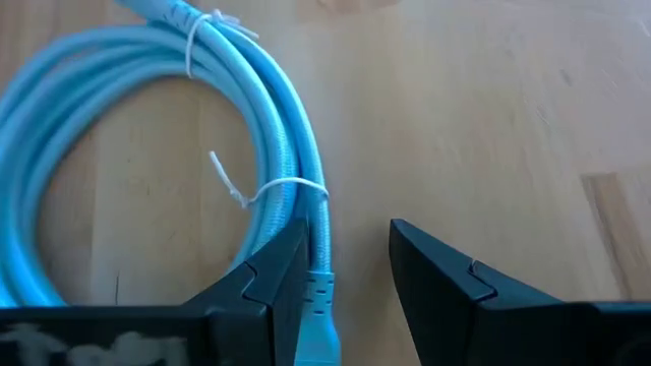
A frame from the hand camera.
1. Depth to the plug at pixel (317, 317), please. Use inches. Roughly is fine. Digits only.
4
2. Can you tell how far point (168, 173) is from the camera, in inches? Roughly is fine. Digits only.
5
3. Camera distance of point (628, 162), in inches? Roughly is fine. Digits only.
4
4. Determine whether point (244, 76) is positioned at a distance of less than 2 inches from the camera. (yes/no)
No.
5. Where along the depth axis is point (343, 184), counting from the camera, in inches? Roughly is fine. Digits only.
4
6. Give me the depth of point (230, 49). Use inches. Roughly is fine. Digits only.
4
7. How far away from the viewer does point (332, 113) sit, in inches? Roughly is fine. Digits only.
5
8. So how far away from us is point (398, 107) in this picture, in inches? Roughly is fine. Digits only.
4
